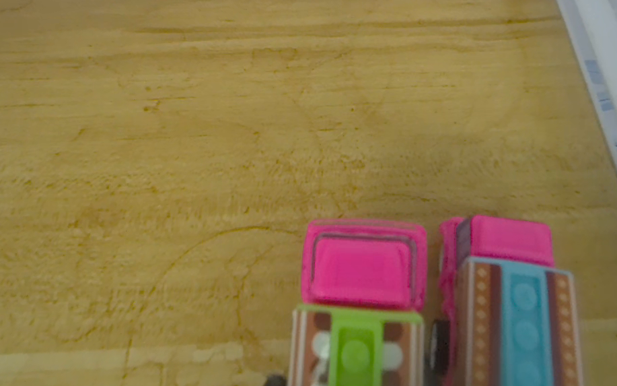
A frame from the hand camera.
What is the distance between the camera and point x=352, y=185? around 14.7 centimetres
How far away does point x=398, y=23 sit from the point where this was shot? around 17.1 centimetres
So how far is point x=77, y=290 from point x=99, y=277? around 0.7 centimetres
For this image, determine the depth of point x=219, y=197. around 15.0 centimetres
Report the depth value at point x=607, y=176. around 13.9 centimetres
